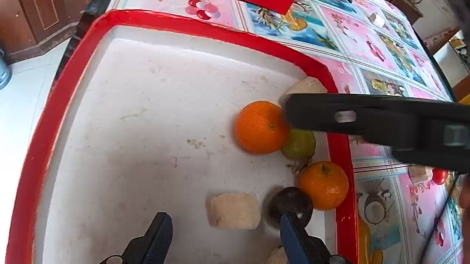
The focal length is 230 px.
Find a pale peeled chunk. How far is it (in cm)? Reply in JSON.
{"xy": [232, 211], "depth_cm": 11.9}
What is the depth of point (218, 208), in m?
0.123
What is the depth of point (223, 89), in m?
0.174
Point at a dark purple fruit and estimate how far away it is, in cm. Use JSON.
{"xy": [291, 199], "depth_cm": 13.2}
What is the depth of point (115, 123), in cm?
13.9
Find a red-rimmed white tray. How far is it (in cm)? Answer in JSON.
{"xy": [130, 140], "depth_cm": 13.8}
